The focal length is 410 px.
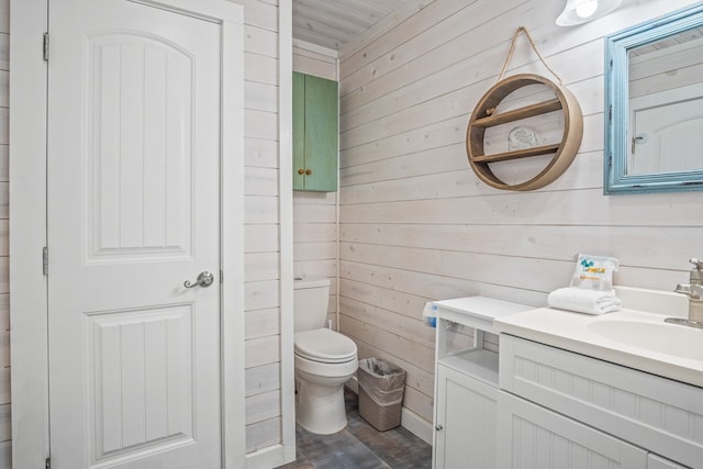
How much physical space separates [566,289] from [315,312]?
5.37ft

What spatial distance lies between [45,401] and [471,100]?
221 centimetres

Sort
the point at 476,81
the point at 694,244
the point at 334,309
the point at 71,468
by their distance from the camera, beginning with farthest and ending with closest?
the point at 334,309
the point at 476,81
the point at 71,468
the point at 694,244

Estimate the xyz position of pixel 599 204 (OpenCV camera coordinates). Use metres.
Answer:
(0.91, -0.11, 1.50)

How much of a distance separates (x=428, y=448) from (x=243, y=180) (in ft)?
5.50

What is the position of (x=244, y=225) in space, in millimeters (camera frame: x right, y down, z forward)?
(-504, -41, 1930)

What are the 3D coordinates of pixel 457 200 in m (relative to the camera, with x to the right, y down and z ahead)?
(0.54, -0.17, 2.08)

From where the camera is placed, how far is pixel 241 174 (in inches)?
74.3

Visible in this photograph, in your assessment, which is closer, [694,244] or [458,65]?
[694,244]

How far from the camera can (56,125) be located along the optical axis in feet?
5.09

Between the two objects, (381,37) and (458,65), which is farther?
(381,37)

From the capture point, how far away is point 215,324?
1869 mm

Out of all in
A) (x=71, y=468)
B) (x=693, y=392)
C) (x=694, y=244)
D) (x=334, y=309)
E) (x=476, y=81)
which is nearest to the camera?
(x=693, y=392)

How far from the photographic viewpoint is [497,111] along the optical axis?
73.5 inches

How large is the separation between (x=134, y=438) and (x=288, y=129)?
1.54m

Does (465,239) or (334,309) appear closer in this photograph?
(465,239)

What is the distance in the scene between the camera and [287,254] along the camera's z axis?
6.69 ft

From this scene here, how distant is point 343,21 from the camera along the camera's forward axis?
8.47 feet

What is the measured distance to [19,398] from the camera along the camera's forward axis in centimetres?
151

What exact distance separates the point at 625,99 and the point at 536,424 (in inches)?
44.1

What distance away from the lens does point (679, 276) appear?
1317 mm

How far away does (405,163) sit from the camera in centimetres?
240

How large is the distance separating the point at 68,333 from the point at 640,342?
203 cm
